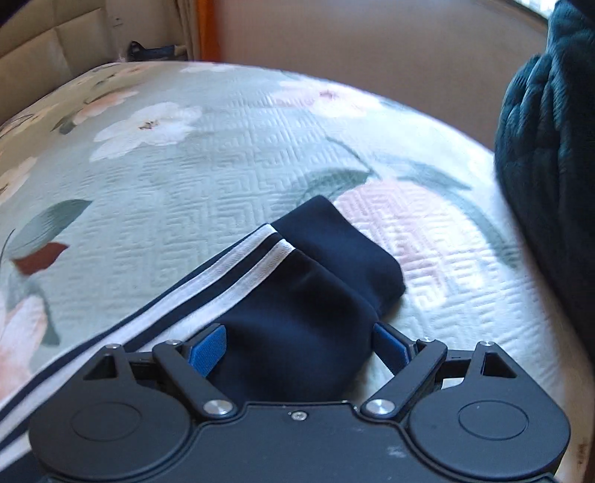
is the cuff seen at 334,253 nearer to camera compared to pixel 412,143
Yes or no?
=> yes
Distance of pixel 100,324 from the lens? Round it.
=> 16cm from the camera.
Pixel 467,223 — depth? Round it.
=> Approximately 25cm.
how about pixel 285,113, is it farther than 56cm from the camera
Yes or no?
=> no
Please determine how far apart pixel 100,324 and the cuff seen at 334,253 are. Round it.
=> About 18cm, straight-line.
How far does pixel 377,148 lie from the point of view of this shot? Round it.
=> Looks like 32cm.
